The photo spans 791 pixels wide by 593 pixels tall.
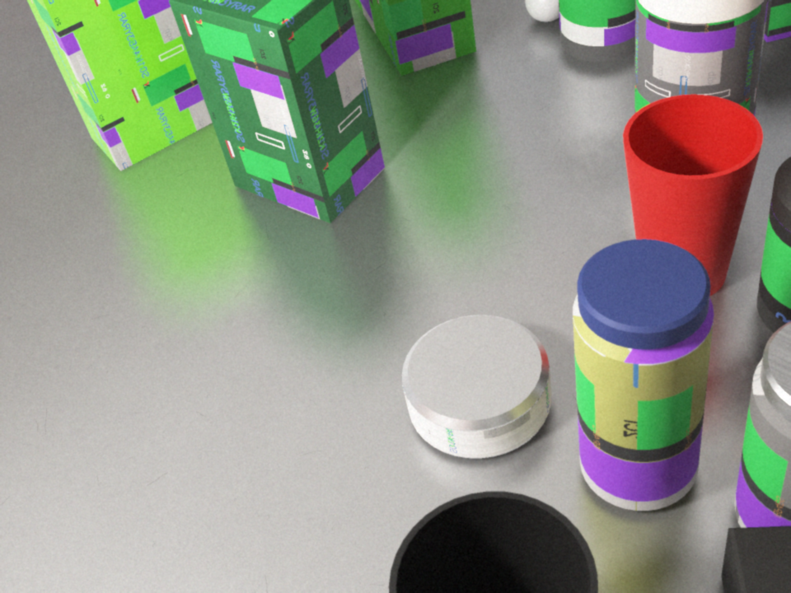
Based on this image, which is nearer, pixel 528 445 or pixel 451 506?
pixel 451 506

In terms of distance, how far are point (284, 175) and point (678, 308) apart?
36.6 centimetres

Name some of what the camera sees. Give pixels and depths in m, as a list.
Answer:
- jar (642, 371): 0.453 m
- box (286, 98): 0.667 m

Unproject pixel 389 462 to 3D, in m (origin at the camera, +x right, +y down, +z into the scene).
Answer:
(-0.004, 0.096, 0.590)

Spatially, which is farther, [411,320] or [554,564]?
[411,320]

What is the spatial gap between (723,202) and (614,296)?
0.501 ft

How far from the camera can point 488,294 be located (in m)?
0.668

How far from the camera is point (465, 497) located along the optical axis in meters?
0.440

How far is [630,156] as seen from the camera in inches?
22.50

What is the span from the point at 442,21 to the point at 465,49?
0.035m

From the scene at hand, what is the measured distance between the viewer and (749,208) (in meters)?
0.684

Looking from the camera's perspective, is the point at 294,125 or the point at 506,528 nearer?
the point at 506,528

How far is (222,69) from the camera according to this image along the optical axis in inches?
27.09

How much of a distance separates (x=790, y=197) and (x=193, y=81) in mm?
479

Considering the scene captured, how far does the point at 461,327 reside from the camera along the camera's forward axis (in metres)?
0.606

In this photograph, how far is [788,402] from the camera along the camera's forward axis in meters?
0.429

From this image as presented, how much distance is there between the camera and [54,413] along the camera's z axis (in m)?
0.657

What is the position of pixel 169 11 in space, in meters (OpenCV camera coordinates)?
(-0.171, -0.216, 0.773)
